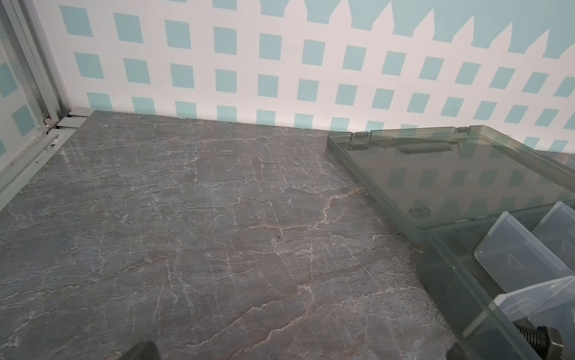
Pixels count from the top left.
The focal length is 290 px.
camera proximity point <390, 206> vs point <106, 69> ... point <390, 206>
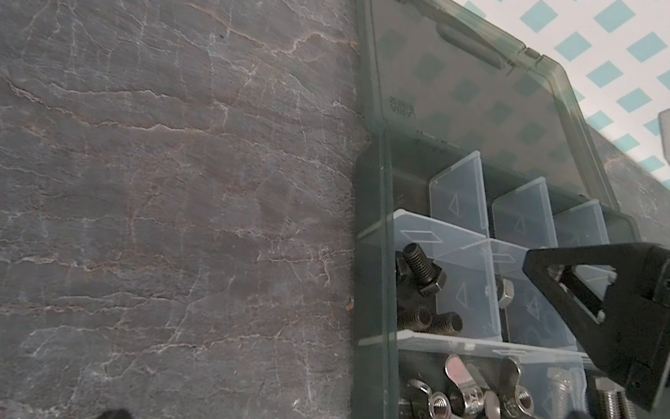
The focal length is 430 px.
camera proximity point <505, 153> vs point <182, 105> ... point <182, 105>
